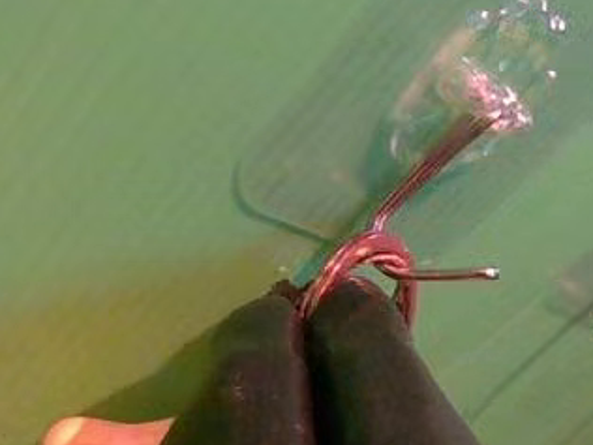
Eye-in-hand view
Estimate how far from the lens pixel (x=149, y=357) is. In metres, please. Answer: The depth is 0.108m.
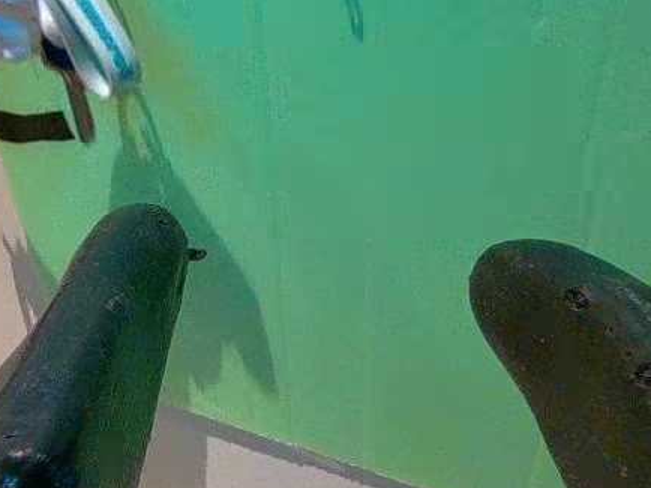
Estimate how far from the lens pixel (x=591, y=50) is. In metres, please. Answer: The depth is 0.193m.
